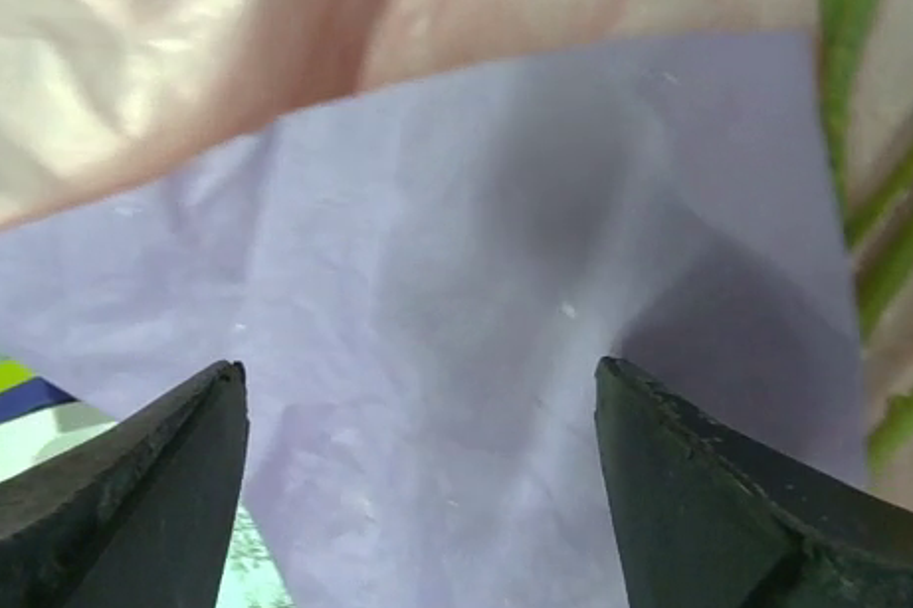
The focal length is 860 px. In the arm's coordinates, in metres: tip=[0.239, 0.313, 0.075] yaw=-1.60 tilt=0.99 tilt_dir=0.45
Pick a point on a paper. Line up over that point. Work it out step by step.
Paper: at (506, 220)
Going straight down, the gripper lands at: (521, 358)
Offset right in the picture: about 0.001 m
Offset up in the picture: about 0.028 m
Picture right, in the arm's axes = (cos(yaw), sin(yaw)) = (cos(-1.60), sin(-1.60)) = (-0.029, -1.000)
Picture up, in the arm's axes = (-sin(yaw), cos(yaw)) = (1.000, -0.029)
Move = offset right * picture right + offset up * picture up = 0.001 * (-0.029, -1.000) + 0.028 * (1.000, -0.029) = (0.028, -0.002) m
Target = tip + move = (0.239, 0.313) + (0.028, -0.002) = (0.267, 0.311) m
Distance to move = sqrt(0.028^2 + (-0.002)^2) = 0.028 m
Lined up before moving (within 0.02 m)? 0.028 >= 0.02, so no
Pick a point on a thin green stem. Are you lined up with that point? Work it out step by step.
Thin green stem: at (850, 36)
Going straight down, the gripper lands at: (521, 358)
Offset right in the picture: about 0.058 m
Offset up in the picture: about 0.064 m
Picture right, in the arm's axes = (cos(yaw), sin(yaw)) = (cos(-1.60), sin(-1.60)) = (-0.029, -1.000)
Picture up, in the arm's axes = (-sin(yaw), cos(yaw)) = (1.000, -0.029)
Move = offset right * picture right + offset up * picture up = 0.058 * (-0.029, -1.000) + 0.064 * (1.000, -0.029) = (0.062, -0.060) m
Target = tip + move = (0.239, 0.313) + (0.062, -0.060) = (0.301, 0.253) m
Distance to move = sqrt(0.062^2 + (-0.060)^2) = 0.086 m
Lined up (within 0.02 m)? 0.086 >= 0.02, so no
